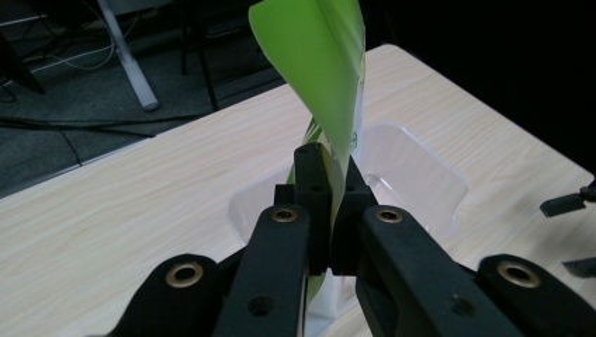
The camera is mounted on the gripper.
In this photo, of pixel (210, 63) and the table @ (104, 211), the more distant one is pixel (210, 63).
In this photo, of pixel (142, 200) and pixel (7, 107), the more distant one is pixel (7, 107).
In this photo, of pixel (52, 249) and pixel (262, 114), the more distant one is pixel (262, 114).
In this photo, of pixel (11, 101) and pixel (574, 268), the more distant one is pixel (11, 101).
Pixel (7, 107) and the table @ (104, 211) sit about 59 inches from each other.
